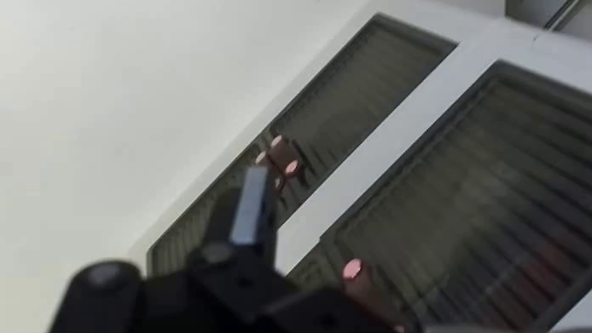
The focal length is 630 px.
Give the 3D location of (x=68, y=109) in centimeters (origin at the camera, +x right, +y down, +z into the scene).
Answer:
(-25.4, -6.5, 71.3)

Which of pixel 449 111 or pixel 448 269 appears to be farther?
pixel 449 111

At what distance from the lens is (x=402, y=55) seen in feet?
1.96

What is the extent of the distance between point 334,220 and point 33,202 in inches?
16.42

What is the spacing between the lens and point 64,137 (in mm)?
724

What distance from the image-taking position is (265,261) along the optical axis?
0.12 m

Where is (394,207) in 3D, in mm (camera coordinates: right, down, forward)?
(71, 29, 448)

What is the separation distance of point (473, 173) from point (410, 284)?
8.2cm

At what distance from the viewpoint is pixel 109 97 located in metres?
0.72

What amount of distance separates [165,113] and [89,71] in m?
0.10

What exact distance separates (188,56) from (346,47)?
7.26 inches

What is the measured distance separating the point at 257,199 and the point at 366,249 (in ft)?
1.02

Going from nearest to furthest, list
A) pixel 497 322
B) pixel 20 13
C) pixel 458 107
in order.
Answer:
pixel 497 322 → pixel 458 107 → pixel 20 13

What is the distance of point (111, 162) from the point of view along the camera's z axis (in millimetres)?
749

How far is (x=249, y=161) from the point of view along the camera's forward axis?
73.7cm

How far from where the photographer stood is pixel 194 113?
0.75 metres

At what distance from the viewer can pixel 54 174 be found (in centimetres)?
73.8

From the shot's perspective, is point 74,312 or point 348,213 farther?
point 348,213

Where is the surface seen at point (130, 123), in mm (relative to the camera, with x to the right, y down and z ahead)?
(-192, -50, 737)

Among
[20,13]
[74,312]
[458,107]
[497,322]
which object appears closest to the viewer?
[74,312]

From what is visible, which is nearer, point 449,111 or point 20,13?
point 449,111

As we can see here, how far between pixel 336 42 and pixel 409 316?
0.45 meters

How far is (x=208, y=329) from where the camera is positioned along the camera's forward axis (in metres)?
0.12
